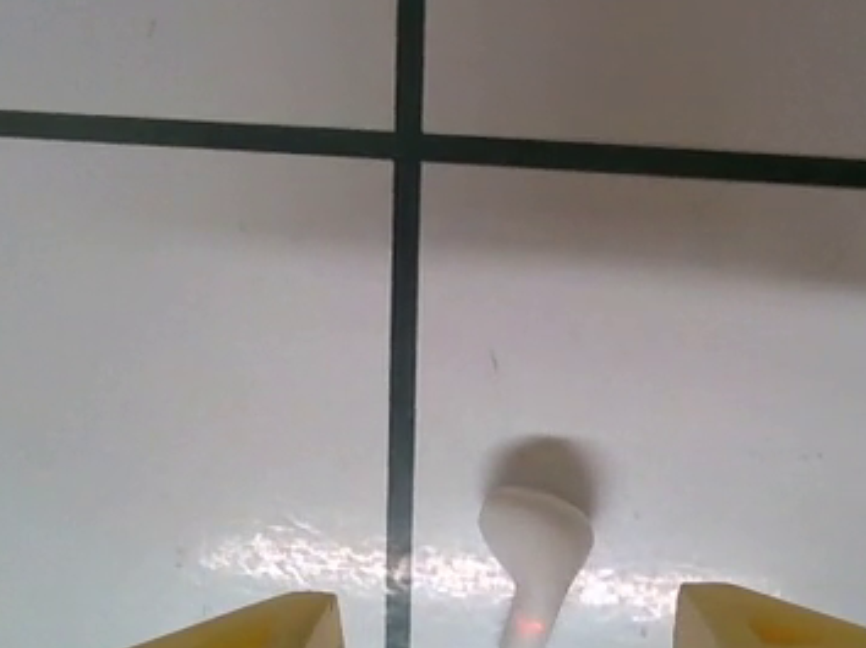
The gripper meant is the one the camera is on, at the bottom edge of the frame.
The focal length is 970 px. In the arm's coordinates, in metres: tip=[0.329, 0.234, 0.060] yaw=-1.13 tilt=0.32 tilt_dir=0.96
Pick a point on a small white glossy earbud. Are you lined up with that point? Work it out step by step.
Small white glossy earbud: at (539, 534)
Where the gripper would land: (557, 455)
Gap right in the image ≈ -0.002 m
Gap up in the image ≈ -0.012 m
Image right, in the arm's axes = (cos(yaw), sin(yaw)) = (cos(-1.13), sin(-1.13)) = (0.427, -0.904)
Image up, in the arm's axes = (-sin(yaw), cos(yaw)) = (0.904, 0.427)
Move = gap right · image right + gap up · image up = -0.002 · (0.427, -0.904) + (-0.012) · (0.904, 0.427) = (-0.012, -0.003) m
Goal = tip + move = (0.329, 0.234) + (-0.012, -0.003) = (0.317, 0.231) m
Length of the move = √((-0.012)² + (-0.003)²) = 0.012 m
Lined up (within 0.02 m)? 0.012 < 0.02, so yes
